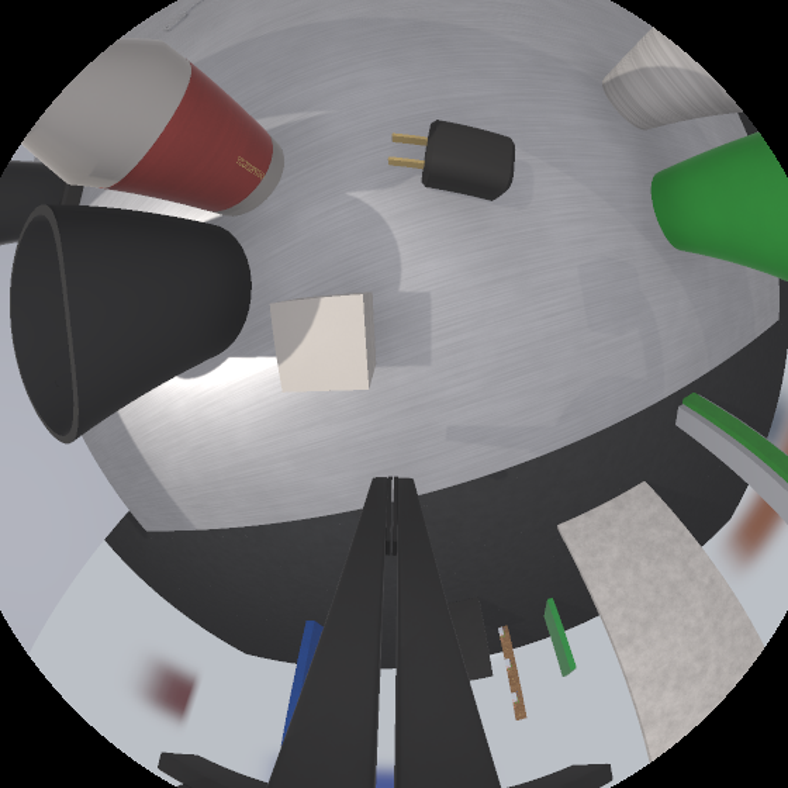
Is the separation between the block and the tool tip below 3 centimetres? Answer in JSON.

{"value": false}

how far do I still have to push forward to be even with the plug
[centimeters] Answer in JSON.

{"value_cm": 1.9}

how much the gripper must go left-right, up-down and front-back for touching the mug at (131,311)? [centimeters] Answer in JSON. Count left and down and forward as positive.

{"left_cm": 7.3, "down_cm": -7.8, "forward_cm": -3.1}

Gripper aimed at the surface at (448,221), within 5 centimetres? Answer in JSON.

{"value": false}

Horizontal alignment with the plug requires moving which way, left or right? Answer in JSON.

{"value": "right"}

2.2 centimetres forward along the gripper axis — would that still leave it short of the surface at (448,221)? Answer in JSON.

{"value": true}

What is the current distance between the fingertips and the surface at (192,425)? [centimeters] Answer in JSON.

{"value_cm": 14.4}

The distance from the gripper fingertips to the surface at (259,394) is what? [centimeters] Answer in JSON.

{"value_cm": 9.0}

